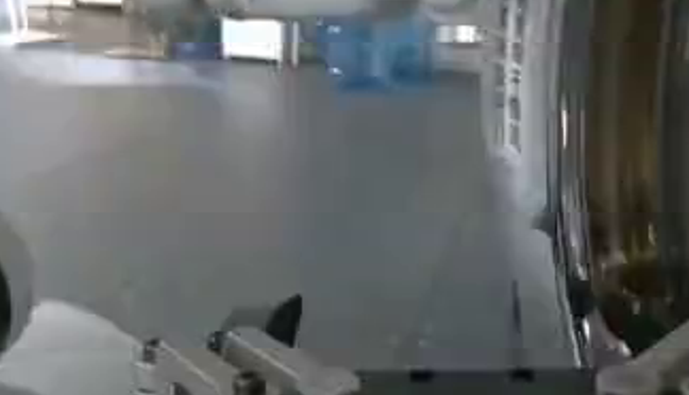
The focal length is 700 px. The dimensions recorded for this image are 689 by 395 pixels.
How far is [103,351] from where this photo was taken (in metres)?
0.614

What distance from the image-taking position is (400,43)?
309.0cm

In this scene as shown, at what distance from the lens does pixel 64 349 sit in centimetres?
60.4

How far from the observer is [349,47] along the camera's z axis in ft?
9.824

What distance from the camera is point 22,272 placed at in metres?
0.493

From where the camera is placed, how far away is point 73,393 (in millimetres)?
552
